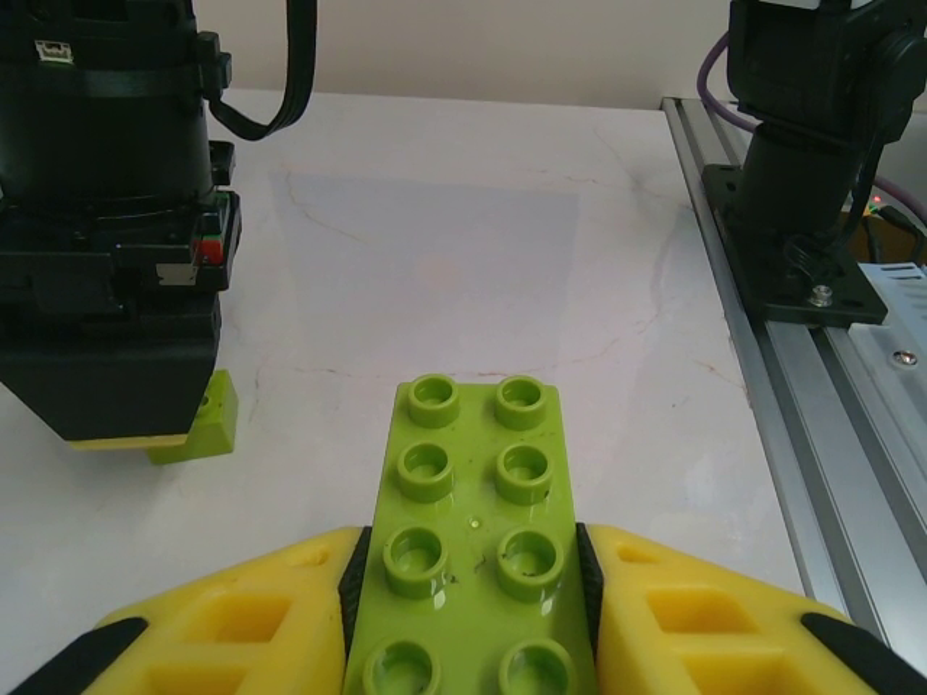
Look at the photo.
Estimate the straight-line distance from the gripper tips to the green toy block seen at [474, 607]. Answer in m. 0.017
